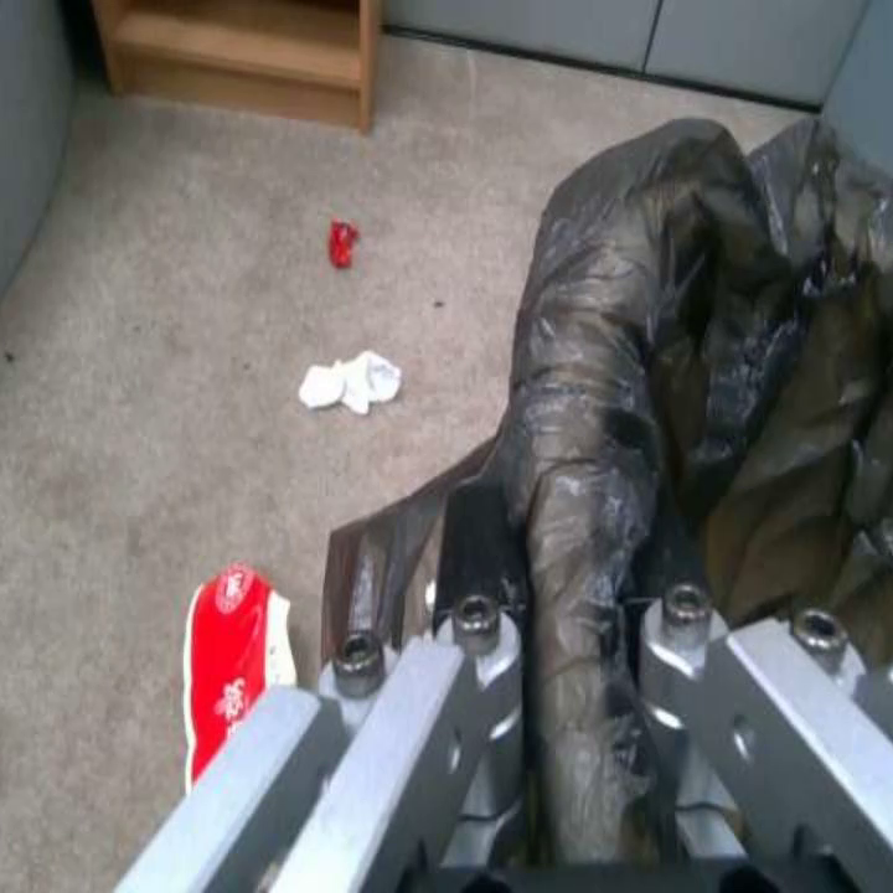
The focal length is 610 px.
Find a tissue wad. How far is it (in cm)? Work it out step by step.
Location: (351, 381)
Opposite edges: (300, 401), (400, 372)
Size in the image = √((400 - 300)² + (401 - 372)²) = 104 px
Physical size ≈ 11.7 cm
Depth = focal length · physical size / size in the image = 610 · 11.7 / 104 = 68.6 cm
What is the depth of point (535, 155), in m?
1.04
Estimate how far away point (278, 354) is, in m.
0.72
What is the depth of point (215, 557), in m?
0.58
